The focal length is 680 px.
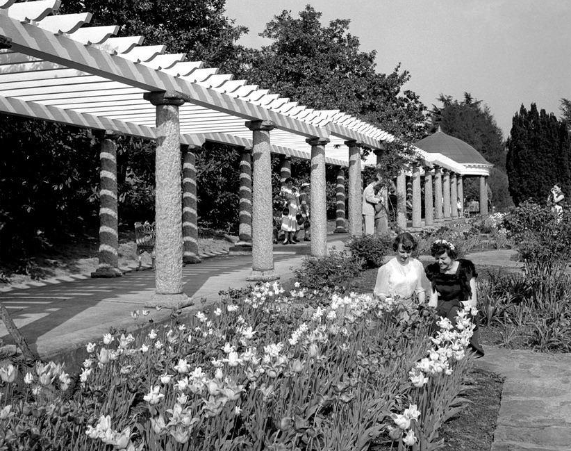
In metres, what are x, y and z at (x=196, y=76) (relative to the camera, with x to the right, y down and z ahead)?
(-1.03, -1.72, 7.82)

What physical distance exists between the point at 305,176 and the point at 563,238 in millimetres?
15395

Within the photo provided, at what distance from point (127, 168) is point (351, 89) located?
43.1 feet

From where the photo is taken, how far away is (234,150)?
1870 centimetres

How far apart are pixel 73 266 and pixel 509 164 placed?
29914mm

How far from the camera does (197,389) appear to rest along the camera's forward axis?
8.98 ft

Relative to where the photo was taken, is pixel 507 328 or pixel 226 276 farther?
pixel 226 276

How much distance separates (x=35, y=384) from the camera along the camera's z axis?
3.04 meters

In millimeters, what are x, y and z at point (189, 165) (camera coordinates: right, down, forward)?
(-1901, -1203, 13476)

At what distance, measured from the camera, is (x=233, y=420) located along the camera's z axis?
3.04 meters

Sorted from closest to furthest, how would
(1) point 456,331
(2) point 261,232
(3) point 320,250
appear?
(1) point 456,331 < (2) point 261,232 < (3) point 320,250

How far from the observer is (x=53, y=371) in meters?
2.83

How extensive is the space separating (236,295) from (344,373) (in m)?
2.02

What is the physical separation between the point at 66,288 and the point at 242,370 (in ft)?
22.1

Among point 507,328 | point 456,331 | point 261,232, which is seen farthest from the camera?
point 261,232

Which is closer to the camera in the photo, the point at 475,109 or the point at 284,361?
the point at 284,361

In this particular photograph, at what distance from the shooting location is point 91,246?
572 inches

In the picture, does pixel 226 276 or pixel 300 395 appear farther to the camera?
pixel 226 276

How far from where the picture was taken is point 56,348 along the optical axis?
4.83 meters

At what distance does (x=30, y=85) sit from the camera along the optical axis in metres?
7.51

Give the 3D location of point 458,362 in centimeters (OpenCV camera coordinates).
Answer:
(119, 94, 466)

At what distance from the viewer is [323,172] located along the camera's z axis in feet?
38.6

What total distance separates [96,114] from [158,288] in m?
3.85
